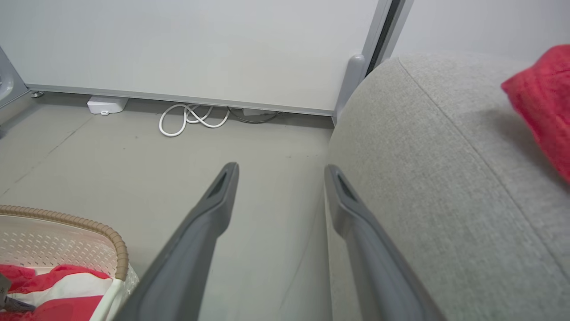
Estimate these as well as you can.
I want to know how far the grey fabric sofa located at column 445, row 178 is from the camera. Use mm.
135 millimeters or so.
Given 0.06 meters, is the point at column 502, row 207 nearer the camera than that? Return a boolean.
False
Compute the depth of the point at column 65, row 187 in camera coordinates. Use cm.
45.9 centimeters.
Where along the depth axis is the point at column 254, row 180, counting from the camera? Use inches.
It's about 20.7 inches away.
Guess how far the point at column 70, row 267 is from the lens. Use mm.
I'd say 316 millimeters.
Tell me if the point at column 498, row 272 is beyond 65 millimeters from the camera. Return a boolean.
True
